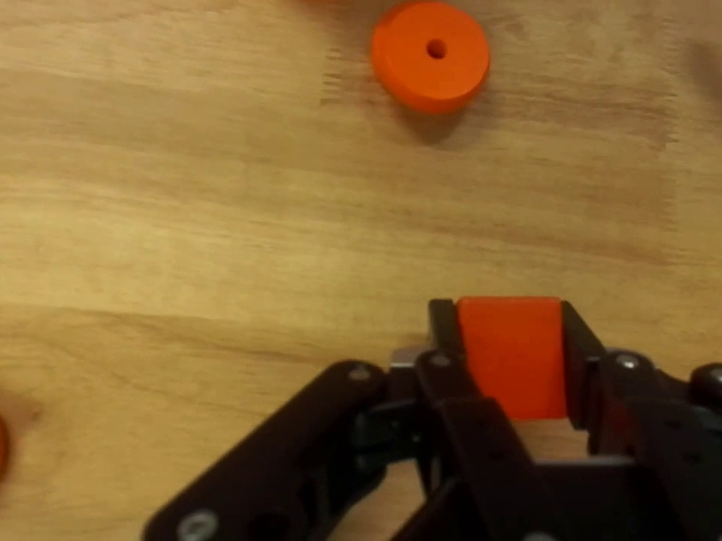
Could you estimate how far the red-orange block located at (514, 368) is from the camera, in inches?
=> 5.7
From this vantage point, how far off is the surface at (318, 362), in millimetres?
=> 178
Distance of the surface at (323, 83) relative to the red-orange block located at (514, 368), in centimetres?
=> 11.8
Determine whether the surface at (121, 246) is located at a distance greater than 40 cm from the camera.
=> no
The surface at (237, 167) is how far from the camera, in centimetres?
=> 18.8
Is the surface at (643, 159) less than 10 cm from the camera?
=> no
